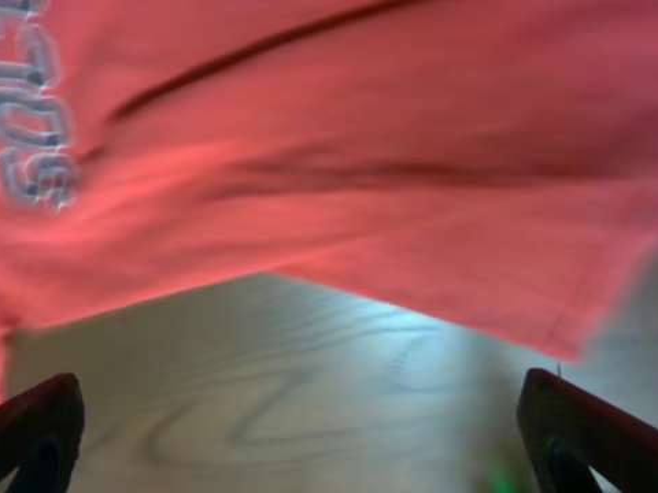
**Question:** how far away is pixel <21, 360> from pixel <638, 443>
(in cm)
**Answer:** 41.8 cm.

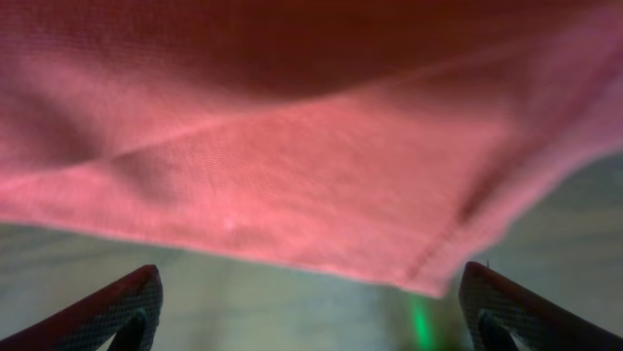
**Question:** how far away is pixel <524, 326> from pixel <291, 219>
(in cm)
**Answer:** 7.0 cm.

